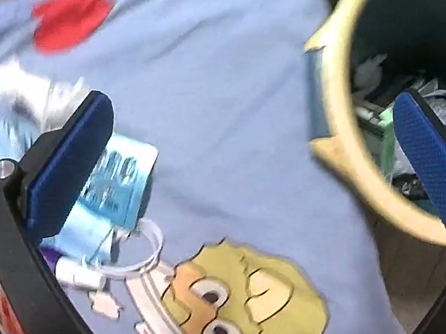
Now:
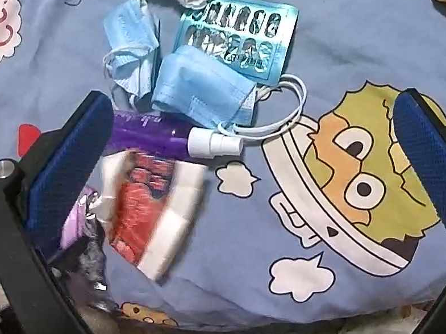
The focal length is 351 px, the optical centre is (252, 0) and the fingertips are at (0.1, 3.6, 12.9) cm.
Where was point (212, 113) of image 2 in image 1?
[75, 247]
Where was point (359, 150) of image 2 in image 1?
[215, 298]
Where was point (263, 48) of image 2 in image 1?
[119, 192]
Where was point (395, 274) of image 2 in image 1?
out of view
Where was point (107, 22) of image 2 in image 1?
out of view
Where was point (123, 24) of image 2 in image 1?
out of view
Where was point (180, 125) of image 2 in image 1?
[49, 253]
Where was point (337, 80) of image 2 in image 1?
[194, 232]
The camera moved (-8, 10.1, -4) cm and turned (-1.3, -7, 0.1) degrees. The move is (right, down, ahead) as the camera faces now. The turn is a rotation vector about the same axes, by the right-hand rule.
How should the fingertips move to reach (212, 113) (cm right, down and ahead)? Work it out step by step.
In image 1: (75, 247)
Lens distortion: too large to triangulate
Estimated depth ≈ 25.1 cm
Right of the camera ≈ -3.0 cm
Down from the camera ≈ 8.4 cm
Offset = (right, down, depth) - fingertips = (-3.0, 8.4, 25.1) - (0.1, 3.6, 12.9) = (-3.1, 4.8, 12.2) cm
Between the fingers? no
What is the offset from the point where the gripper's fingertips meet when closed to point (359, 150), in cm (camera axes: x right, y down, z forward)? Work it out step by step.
In image 1: (215, 298)
Lens distortion: too large to triangulate
Estimated depth ≈ 22.7 cm
Right of the camera ≈ 7.7 cm
Down from the camera ≈ 10.8 cm
Offset = (right, down, depth) - fingertips = (7.7, 10.8, 22.7) - (0.1, 3.6, 12.9) = (7.6, 7.2, 9.8) cm
Between the fingers? no
